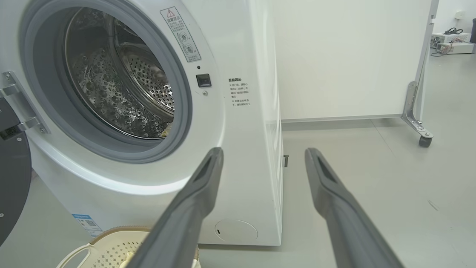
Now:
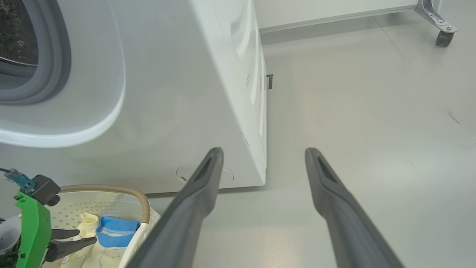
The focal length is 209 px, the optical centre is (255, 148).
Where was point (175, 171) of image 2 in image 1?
[214, 225]
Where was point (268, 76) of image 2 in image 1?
[285, 156]
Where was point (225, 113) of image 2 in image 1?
[265, 186]
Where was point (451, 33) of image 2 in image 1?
[430, 138]
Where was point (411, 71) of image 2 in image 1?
[399, 164]
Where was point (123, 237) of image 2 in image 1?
out of view
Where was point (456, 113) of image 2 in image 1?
[436, 201]
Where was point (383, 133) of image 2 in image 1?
[377, 212]
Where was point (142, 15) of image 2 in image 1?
[236, 132]
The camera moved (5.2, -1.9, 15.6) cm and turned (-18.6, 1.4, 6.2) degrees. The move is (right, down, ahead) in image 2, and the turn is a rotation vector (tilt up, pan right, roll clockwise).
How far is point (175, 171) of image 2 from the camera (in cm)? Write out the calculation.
In image 1: (214, 225)
Lens distortion: small
Without the rotation = (214, 225) rotated by (18.6, -1.4, -6.2) degrees = (216, 158)
Parallax in x = 216 - 175 = 41 px
Pixels from centre = 216 - 255 = -39 px
Depth = (focal length * move right - pixels from centre * move ahead) / parallax = (209 * 5.2 - (-39) * 15.6) / 41 = (1086.8 - (-608.4)) / 41 = 1695.2 / 41 = 41.3 cm
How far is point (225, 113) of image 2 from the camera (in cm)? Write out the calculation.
In image 1: (265, 186)
Lens distortion: small
Without the rotation = (265, 186) rotated by (18.6, -1.4, -6.2) degrees = (260, 117)
Parallax in x = 260 - 225 = 35 px
Pixels from centre = 260 - 255 = 5 px
Depth = (focal length * move right - pixels from centre * move ahead) / parallax = (209 * 5.2 - 5 * 15.6) / 35 = (1086.8 - 78) / 35 = 1008.8 / 35 = 28.8 cm
